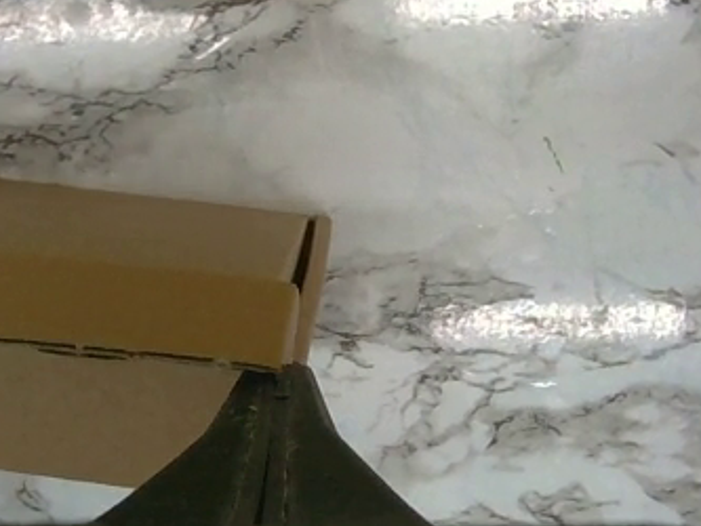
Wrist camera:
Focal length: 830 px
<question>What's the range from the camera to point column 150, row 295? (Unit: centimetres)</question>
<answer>16.2cm</answer>
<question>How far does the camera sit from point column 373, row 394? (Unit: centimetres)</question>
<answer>30.1cm</answer>
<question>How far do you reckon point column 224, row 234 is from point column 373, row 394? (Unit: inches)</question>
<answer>4.4in</answer>
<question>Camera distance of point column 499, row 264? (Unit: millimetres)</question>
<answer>290mm</answer>
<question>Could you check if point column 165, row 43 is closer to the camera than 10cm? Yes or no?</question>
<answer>No</answer>
